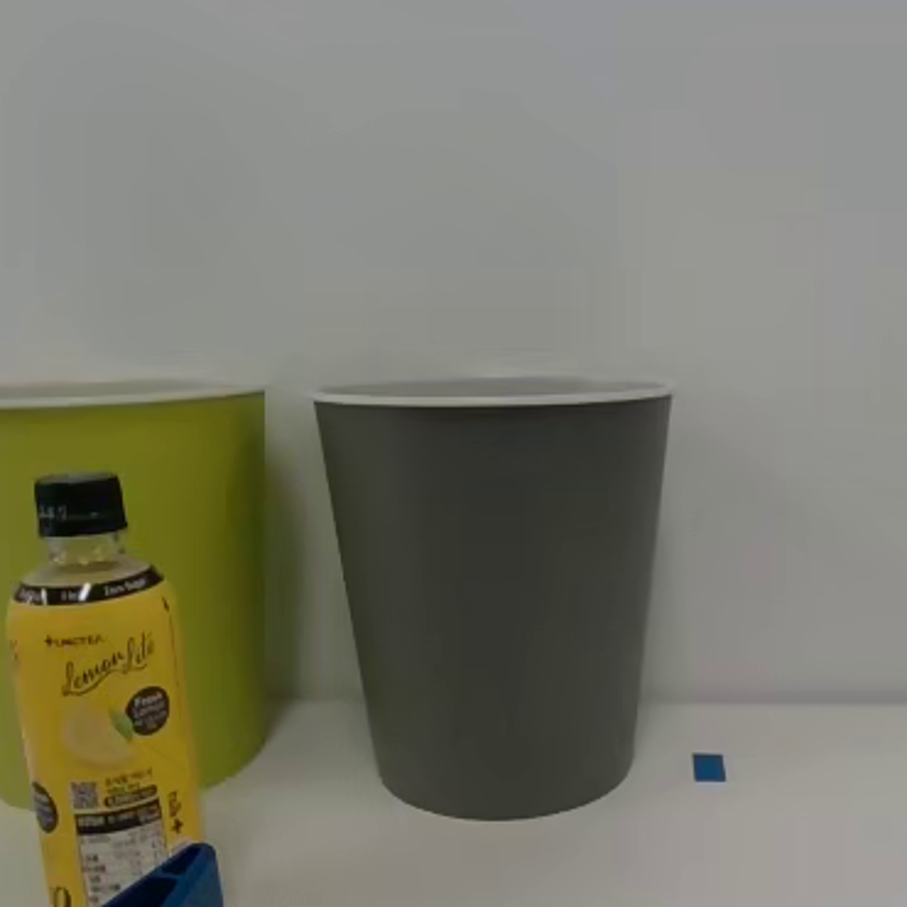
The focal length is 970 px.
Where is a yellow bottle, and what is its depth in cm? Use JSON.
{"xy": [94, 648], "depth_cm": 36.0}
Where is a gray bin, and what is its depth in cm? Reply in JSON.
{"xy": [498, 584], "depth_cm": 48.4}
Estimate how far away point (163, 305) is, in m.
0.625
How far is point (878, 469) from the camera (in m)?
0.649
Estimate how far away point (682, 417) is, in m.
0.642
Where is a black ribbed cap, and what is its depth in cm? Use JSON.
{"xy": [62, 501], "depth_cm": 35.8}
